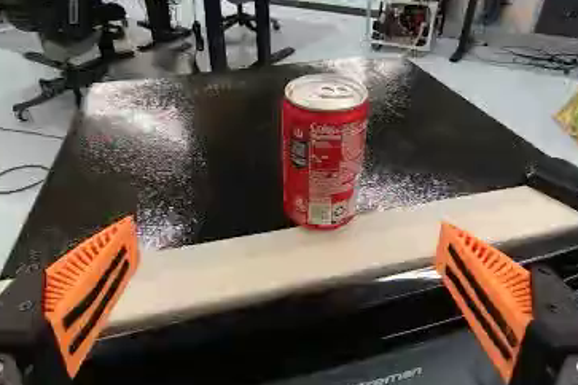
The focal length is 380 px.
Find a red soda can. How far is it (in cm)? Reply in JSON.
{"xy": [325, 107], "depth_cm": 22.9}
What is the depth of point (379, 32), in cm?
306.4
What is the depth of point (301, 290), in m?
0.247
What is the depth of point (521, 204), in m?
0.306
